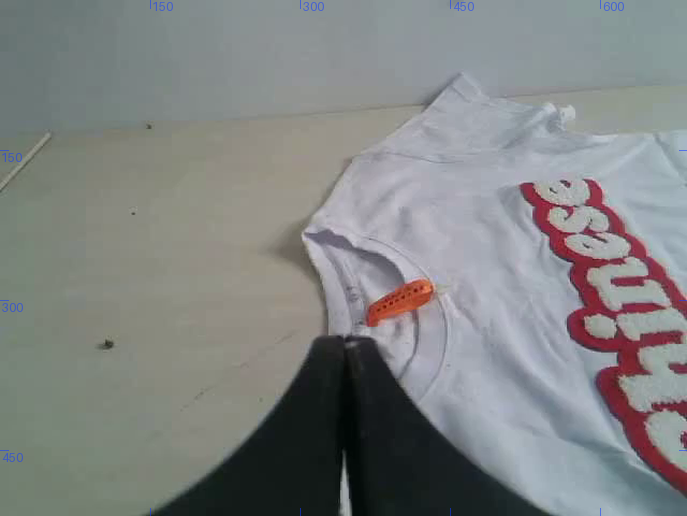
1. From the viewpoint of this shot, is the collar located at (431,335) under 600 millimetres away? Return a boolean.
True
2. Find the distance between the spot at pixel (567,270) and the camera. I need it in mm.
391
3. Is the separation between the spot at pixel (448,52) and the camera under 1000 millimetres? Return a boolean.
True
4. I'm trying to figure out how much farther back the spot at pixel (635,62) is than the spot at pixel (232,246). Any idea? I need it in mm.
205
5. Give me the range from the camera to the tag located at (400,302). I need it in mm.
358
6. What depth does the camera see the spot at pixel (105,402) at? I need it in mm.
331
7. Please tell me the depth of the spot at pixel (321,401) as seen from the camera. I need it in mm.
87
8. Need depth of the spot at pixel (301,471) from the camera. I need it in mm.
68
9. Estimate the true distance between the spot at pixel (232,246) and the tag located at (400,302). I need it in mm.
164
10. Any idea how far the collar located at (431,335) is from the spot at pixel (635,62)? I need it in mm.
511
